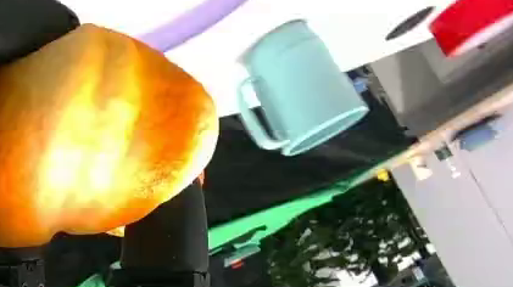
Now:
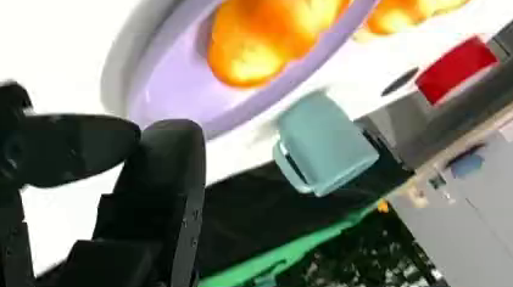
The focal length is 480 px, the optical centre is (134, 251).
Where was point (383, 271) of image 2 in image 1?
[377, 242]
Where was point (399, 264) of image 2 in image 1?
[394, 235]
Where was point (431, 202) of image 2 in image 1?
[434, 174]
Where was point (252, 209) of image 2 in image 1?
[231, 167]
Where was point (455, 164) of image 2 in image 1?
[464, 135]
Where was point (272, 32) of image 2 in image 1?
out of view
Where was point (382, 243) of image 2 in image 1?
[379, 213]
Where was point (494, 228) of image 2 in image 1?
[496, 205]
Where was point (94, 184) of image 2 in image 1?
out of view
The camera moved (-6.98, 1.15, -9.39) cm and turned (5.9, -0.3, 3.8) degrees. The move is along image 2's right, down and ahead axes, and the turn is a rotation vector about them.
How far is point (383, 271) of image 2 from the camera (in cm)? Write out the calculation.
Same point in image 1: (377, 242)
Lens distortion: small
With the camera's turn undone = (377, 242) rotated by (-5.9, 0.3, -3.8) degrees = (381, 275)
Disparity in y = 275 - 271 = 4 px, too small to triangulate
Estimated depth ≈ 406.9 cm
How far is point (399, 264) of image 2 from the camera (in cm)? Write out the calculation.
Same point in image 1: (394, 235)
Lens distortion: small
With the camera's turn undone = (394, 235) rotated by (-5.9, 0.3, -3.8) degrees = (397, 267)
Disparity in y = 267 - 264 = 3 px, too small to triangulate
Estimated depth ≈ 405.5 cm
